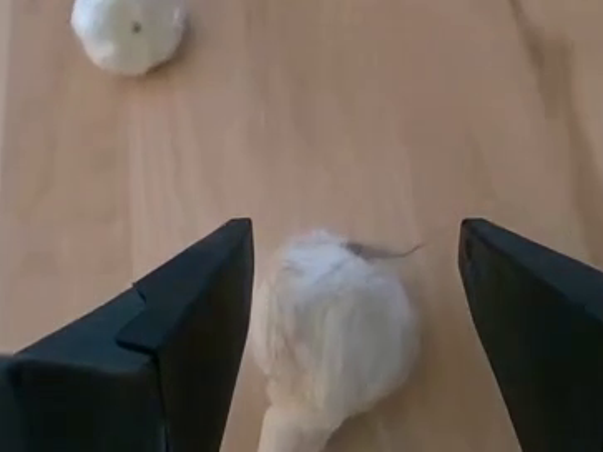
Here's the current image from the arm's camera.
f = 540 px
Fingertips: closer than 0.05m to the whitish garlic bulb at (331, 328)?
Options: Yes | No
Yes

